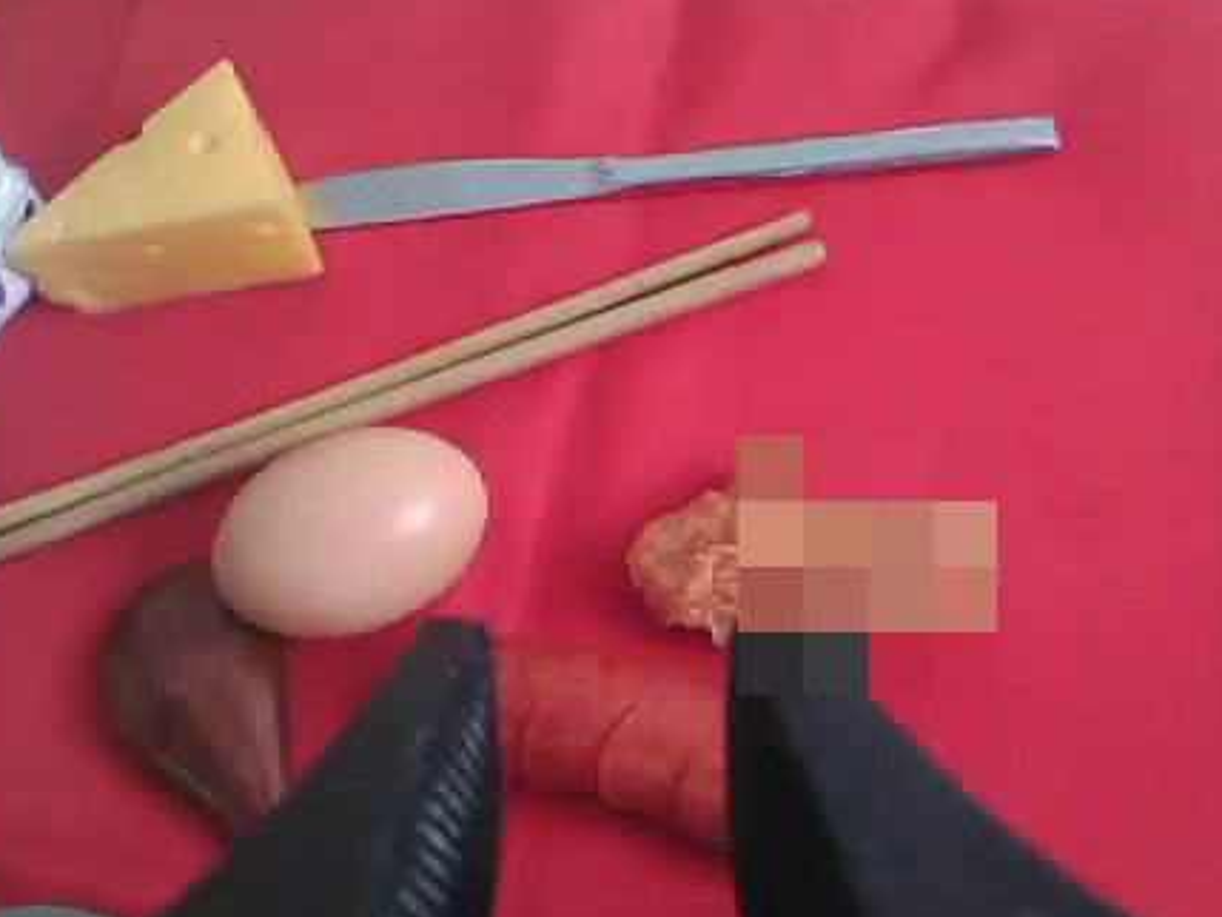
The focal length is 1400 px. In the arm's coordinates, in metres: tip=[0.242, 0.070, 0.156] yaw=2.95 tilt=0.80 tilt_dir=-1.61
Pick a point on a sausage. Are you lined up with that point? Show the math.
Sausage: pixel (639, 730)
Where the gripper would land if lowered vertically: (722, 867)
Error right in the picture ≈ -0.015 m
Error up in the picture ≈ 0.023 m
Picture right, in the arm's axes = (cos(yaw), sin(yaw)) = (cos(2.95), sin(2.95)) = (-0.982, 0.190)
Picture up, in the arm's axes = (-sin(yaw), cos(yaw)) = (-0.190, -0.982)
Move = error right * picture right + error up * picture up = -0.015 * (-0.982, 0.190) + 0.023 * (-0.190, -0.982) = (0.010, -0.025) m
Target = tip + move = (0.242, 0.070) + (0.010, -0.025) = (0.252, 0.045) m
Distance to move = sqrt(0.010^2 + (-0.025)^2) = 0.027 m
Lined up (within 0.02 m)? 0.027 >= 0.02, so no
